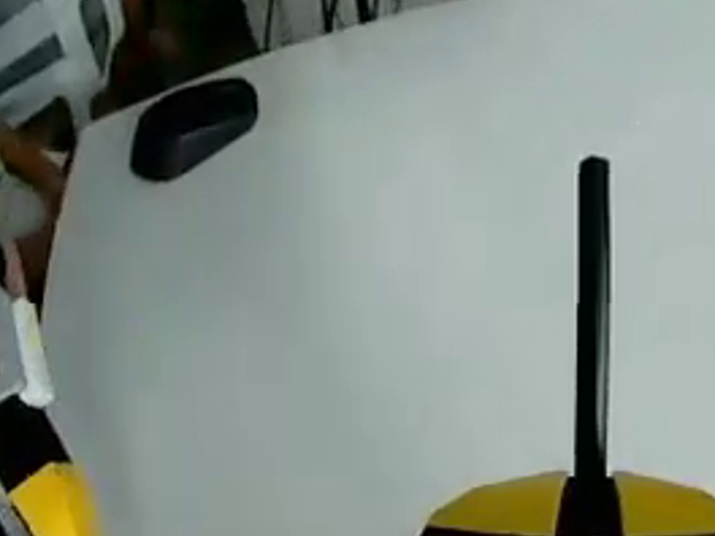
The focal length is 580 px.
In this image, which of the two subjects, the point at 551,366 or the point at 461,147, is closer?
the point at 551,366

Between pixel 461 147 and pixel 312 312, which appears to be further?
pixel 461 147

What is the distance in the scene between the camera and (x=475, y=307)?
26.0 centimetres

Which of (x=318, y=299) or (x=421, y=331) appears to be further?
(x=318, y=299)

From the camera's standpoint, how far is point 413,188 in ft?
1.034

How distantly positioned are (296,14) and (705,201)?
65.78 inches

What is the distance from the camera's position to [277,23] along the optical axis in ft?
5.640

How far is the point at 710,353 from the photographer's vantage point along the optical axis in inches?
8.35

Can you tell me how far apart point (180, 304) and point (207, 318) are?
0.022 m

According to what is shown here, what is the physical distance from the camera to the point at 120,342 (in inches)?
11.87

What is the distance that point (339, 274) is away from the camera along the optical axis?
291mm

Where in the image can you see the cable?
(591, 296)

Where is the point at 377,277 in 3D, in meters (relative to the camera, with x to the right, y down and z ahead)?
(0.010, 0.005, 0.285)

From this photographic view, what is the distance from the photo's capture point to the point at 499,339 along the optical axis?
247 millimetres

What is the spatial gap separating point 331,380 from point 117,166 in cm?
25.1

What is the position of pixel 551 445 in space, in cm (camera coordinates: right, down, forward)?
(7.2, 7.2, 21.2)

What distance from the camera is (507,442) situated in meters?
0.218

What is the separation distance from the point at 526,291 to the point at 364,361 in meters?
0.082
